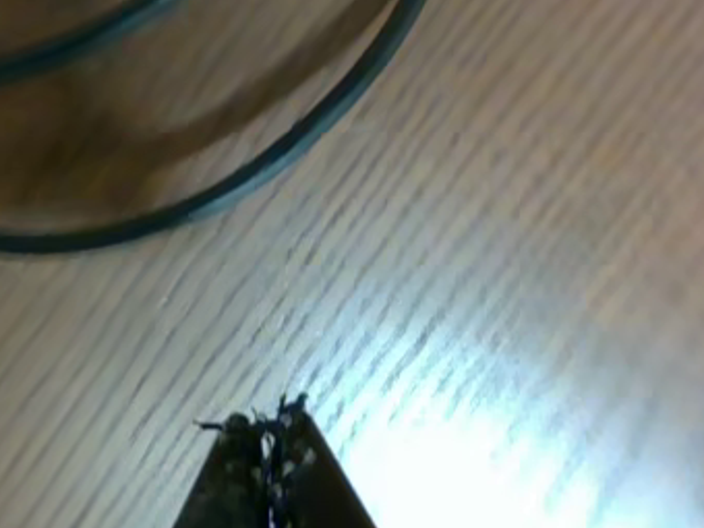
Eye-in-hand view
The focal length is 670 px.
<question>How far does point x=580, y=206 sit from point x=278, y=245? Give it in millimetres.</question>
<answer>Estimated: 64 millimetres.</answer>
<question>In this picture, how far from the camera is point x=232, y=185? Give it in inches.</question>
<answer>About 4.9 inches from the camera.</answer>
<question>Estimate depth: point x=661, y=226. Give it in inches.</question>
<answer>Depth: 6.1 inches.</answer>
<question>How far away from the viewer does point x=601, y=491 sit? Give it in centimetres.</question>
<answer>17.4 centimetres or so.</answer>
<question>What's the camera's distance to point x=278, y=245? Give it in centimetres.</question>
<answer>Looks like 13.3 centimetres.</answer>
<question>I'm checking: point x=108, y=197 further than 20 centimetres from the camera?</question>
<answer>no</answer>
